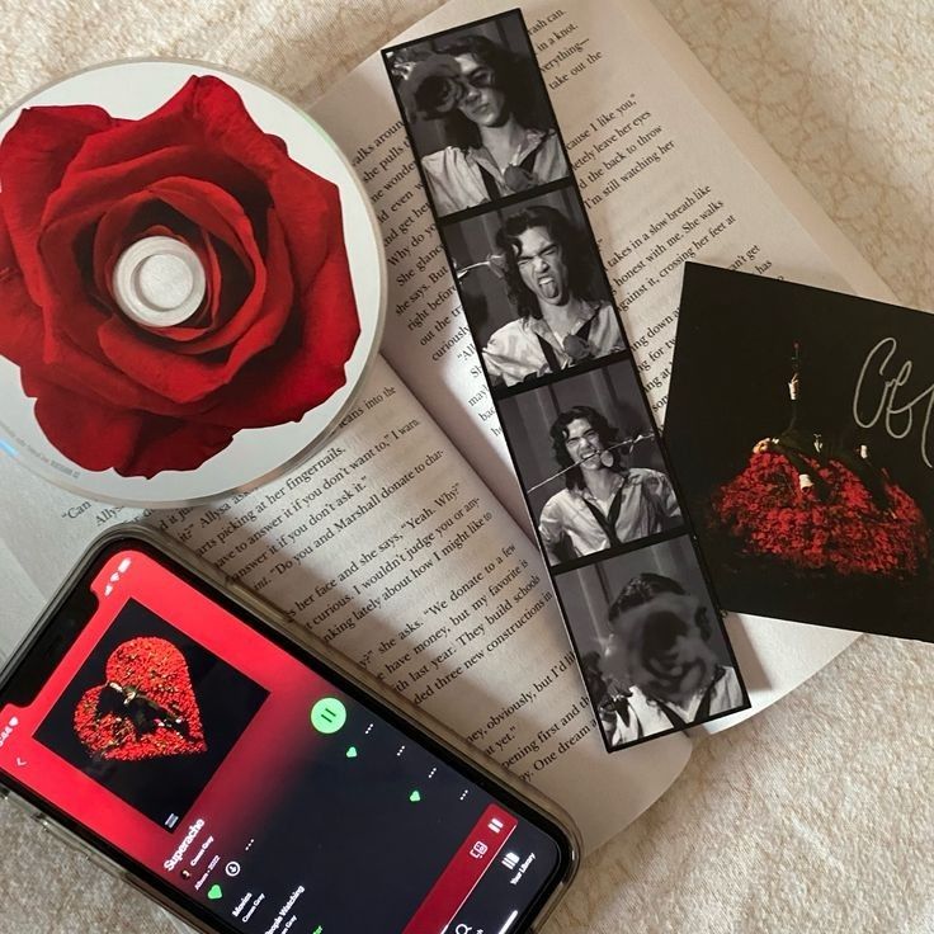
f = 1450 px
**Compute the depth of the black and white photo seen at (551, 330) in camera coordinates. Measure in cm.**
38.0 centimeters

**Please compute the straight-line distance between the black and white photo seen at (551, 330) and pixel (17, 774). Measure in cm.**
17.6 centimeters

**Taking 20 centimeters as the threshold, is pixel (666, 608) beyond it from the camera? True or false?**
true

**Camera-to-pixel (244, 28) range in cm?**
39.4 centimeters

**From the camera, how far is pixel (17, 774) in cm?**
35.8 centimeters

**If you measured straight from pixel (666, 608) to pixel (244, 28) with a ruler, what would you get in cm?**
19.4 centimeters

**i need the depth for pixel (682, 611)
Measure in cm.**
37.9 centimeters

